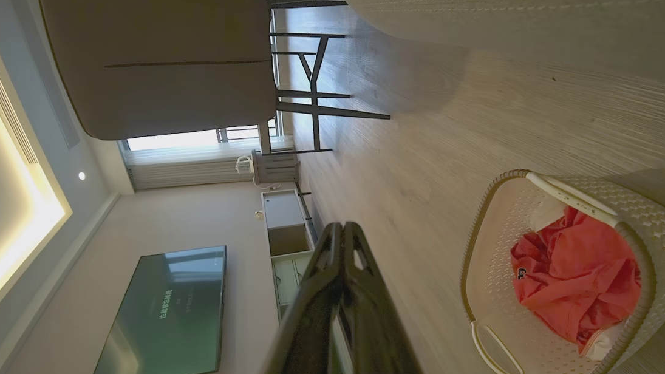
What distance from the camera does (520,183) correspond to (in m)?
0.41

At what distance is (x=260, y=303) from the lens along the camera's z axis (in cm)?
237.1

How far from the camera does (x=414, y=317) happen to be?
110.0cm

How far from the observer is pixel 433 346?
0.98 metres

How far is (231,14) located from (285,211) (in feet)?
6.90

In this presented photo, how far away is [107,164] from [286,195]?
7.451 ft

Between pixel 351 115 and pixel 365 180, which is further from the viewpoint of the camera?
pixel 365 180

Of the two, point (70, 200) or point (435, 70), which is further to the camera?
point (70, 200)

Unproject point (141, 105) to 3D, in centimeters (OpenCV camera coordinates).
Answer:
(-52.3, -22.2, 82.0)

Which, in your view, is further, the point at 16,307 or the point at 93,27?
the point at 16,307

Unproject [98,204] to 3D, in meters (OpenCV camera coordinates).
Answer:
(-2.678, 0.205, 3.454)

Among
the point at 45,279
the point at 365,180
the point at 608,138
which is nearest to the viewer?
the point at 608,138

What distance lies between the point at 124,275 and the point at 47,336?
0.63 meters

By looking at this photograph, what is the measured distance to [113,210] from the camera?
3.46m

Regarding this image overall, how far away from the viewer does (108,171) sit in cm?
360.4

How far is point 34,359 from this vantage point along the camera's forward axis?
198.5 cm

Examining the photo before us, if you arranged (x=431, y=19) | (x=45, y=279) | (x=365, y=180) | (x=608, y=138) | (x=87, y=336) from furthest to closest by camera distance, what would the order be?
1. (x=45, y=279)
2. (x=87, y=336)
3. (x=365, y=180)
4. (x=608, y=138)
5. (x=431, y=19)

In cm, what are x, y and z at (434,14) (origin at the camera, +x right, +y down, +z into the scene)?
(8.5, -14.3, 24.1)

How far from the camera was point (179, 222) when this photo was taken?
326.0 centimetres

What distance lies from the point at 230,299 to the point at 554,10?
2.64 meters

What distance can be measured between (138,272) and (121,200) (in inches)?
60.43

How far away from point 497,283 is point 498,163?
247 mm

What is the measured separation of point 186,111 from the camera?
885 millimetres
